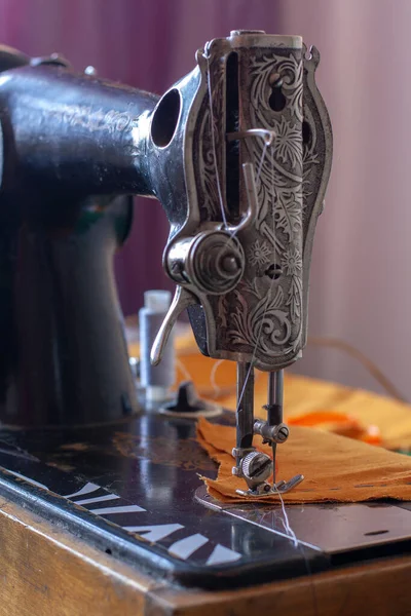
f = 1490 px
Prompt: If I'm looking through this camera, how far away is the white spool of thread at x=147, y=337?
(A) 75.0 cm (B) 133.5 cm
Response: A

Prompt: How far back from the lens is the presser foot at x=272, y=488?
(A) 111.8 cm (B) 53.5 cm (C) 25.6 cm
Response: B

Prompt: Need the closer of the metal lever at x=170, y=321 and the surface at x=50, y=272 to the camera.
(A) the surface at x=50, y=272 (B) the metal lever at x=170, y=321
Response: B

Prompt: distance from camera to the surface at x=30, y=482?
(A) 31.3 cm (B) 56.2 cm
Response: B

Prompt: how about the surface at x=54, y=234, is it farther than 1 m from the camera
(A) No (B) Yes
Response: A

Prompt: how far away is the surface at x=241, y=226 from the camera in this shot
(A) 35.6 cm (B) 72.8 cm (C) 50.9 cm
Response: C

